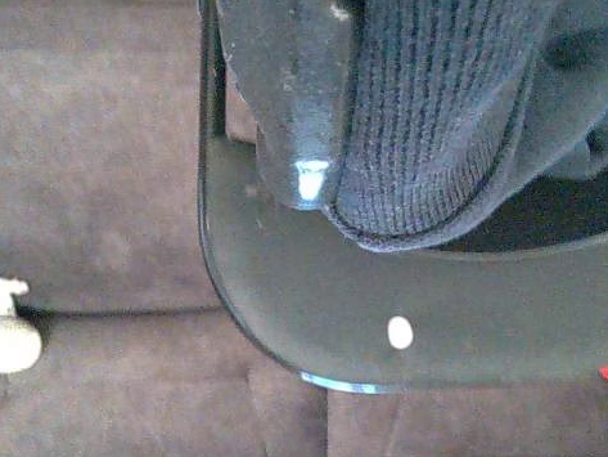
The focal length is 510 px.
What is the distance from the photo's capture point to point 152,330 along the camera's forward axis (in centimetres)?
91.4

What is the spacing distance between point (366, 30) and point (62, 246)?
0.734 m

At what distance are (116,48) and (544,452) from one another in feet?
3.192

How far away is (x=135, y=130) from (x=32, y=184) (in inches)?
5.86

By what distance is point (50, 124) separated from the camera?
0.598m

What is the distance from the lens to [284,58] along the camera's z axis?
6.1 cm

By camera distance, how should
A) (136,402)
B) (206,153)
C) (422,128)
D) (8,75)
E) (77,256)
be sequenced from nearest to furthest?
(422,128)
(206,153)
(8,75)
(77,256)
(136,402)

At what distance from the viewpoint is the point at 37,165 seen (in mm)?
624

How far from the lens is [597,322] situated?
424 mm

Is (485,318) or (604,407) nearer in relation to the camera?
(485,318)

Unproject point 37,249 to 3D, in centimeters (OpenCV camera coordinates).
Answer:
(-35.8, 2.7, 71.4)

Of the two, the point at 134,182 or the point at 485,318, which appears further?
the point at 134,182

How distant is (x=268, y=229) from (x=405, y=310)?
0.128 metres

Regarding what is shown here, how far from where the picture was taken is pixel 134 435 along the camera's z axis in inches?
34.79

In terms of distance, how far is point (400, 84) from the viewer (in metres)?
0.061

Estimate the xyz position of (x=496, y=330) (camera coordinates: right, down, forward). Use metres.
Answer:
(0.160, 0.084, 0.423)

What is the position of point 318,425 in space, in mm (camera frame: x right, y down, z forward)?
(26, 359, 945)

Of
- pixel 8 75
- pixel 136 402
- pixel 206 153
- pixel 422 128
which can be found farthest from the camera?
pixel 136 402

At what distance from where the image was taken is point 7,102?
0.585 meters

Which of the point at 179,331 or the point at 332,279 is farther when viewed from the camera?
the point at 179,331

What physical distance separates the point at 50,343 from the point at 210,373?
267mm

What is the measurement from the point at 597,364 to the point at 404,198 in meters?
0.441

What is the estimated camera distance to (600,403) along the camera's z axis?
95.1 cm
